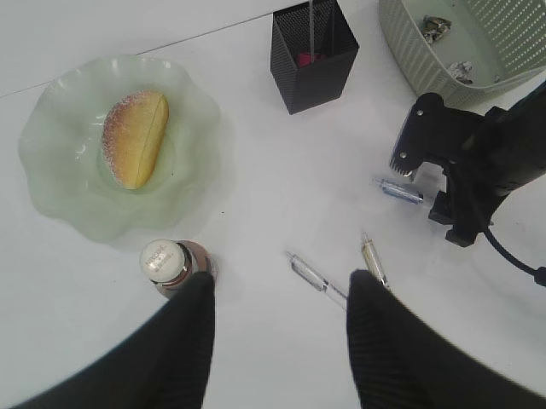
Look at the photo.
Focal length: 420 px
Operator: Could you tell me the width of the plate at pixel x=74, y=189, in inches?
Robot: roughly 8.2 inches
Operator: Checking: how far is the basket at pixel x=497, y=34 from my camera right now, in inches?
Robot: roughly 21.8 inches
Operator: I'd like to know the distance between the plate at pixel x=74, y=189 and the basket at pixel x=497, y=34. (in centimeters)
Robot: roughly 56.1 centimeters
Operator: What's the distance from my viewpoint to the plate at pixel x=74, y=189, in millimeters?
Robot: roughly 478 millimeters
